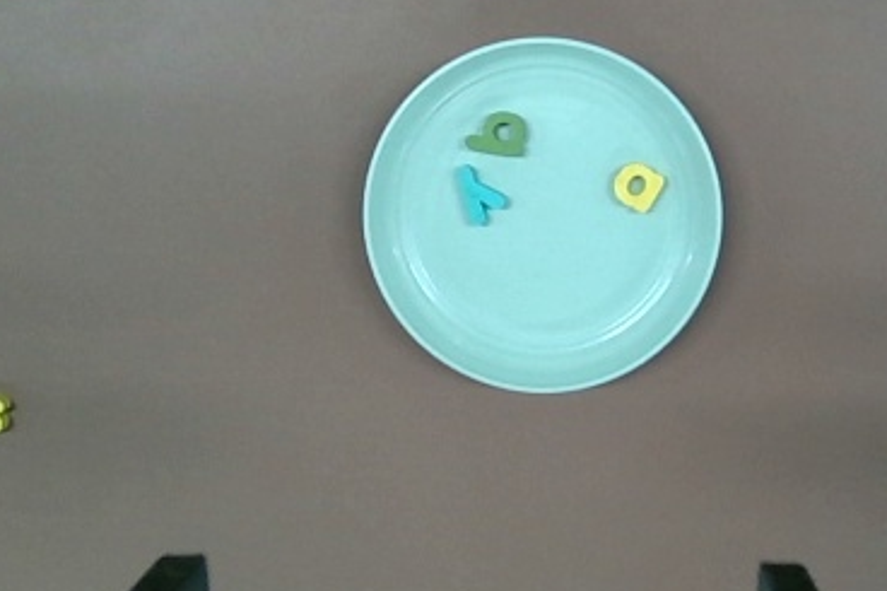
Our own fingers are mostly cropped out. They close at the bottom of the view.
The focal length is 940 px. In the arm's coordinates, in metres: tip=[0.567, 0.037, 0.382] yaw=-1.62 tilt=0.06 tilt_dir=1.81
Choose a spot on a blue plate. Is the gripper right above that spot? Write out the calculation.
Blue plate: at (560, 293)
Spot straight below the gripper: (565, 258)
Offset right in the image ≈ -0.003 m
Offset up in the image ≈ -0.020 m
Image right, in the arm's axes = (cos(yaw), sin(yaw)) = (cos(-1.62), sin(-1.62)) = (-0.049, -0.999)
Image up, in the arm's axes = (-sin(yaw), cos(yaw)) = (0.999, -0.049)
Move = offset right · image right + offset up · image up = -0.003 · (-0.049, -0.999) + (-0.020) · (0.999, -0.049) = (-0.020, 0.004) m
Target = tip + move = (0.567, 0.037) + (-0.020, 0.004) = (0.547, 0.041) m
Length of the move = √((-0.020)² + 0.004²) = 0.02040 m
Lined up (within 0.02 m)? 0.02040 ≥ 0.02, so no
